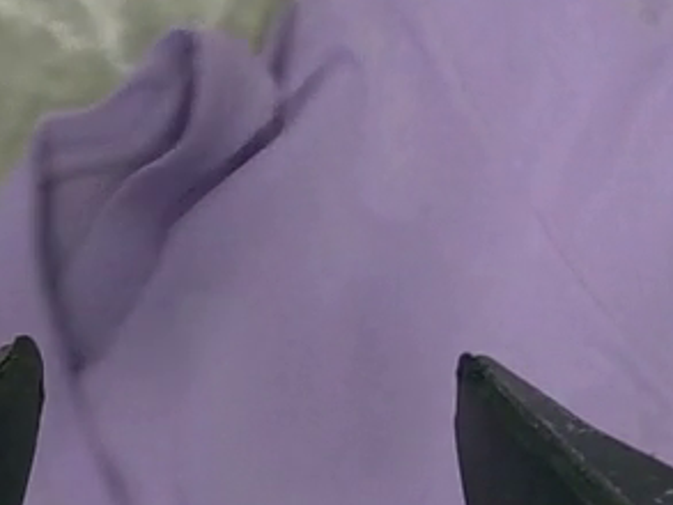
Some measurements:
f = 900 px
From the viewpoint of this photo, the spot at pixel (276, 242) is 31 centimetres away.
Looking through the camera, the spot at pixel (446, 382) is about 32 centimetres away.
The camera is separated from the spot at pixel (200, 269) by 30 centimetres.
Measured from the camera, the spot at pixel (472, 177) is 33 centimetres away.
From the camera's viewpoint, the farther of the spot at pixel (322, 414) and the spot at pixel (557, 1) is the spot at pixel (557, 1).
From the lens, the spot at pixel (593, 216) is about 35 centimetres away.
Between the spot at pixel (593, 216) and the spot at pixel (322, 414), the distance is 13 centimetres.
